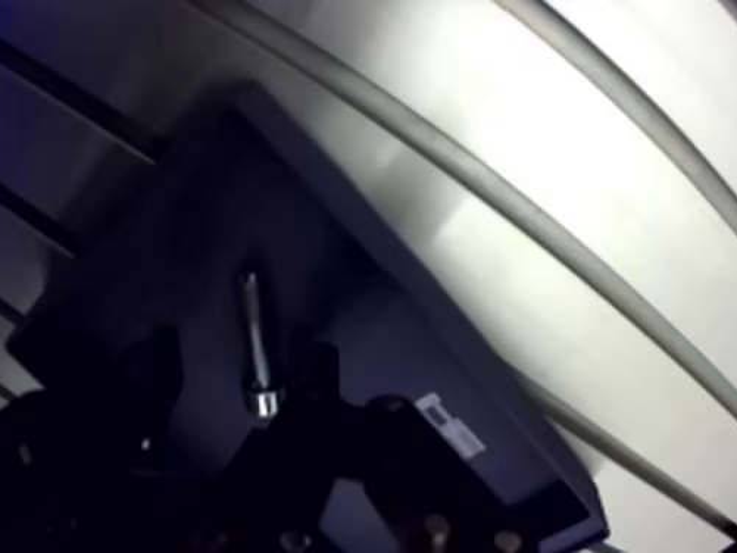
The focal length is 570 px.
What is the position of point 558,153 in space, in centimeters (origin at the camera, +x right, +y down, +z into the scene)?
(5.7, -3.7, 16.1)

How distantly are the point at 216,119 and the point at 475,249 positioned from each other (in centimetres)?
8.8

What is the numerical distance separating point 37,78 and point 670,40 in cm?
20.4

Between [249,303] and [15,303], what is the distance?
110 millimetres

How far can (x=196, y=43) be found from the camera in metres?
0.151

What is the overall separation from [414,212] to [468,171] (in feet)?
0.070

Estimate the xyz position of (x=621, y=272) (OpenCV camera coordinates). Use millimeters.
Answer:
(86, -2, 177)

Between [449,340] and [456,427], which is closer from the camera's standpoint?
[449,340]

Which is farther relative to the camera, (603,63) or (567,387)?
(567,387)

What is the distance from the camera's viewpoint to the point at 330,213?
6.46 inches

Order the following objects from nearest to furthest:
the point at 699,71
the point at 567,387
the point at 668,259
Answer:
the point at 699,71 → the point at 668,259 → the point at 567,387

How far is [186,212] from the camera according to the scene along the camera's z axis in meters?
0.164

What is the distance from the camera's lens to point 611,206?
167mm

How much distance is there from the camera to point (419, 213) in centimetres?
17.3

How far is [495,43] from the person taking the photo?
5.81 inches

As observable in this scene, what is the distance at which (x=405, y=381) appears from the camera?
192mm

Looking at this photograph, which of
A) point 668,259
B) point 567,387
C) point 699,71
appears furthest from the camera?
point 567,387

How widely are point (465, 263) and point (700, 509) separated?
198 millimetres

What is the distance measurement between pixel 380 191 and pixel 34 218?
12.8 cm

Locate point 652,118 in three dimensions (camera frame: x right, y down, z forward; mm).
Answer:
(91, -51, 158)

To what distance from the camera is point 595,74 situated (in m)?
0.154

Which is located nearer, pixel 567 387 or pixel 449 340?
pixel 449 340

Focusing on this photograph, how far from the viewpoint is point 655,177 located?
161 mm
